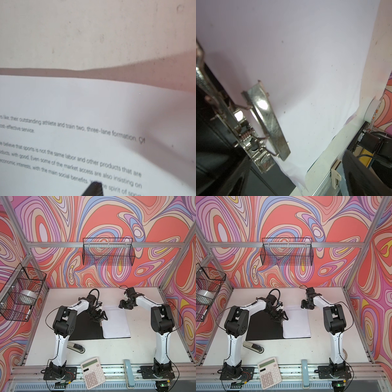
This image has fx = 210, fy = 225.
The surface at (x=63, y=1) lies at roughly 13.6 centimeters from the camera.
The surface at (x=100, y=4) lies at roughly 12.1 centimeters from the camera.
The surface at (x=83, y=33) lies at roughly 13.1 centimeters from the camera.
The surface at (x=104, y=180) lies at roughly 14.1 centimeters from the camera.
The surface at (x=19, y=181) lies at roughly 18.6 centimeters from the camera.
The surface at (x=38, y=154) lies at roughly 16.9 centimeters from the camera.
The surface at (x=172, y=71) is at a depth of 10.3 centimeters.
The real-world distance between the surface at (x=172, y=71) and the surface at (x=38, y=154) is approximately 11.3 centimeters.
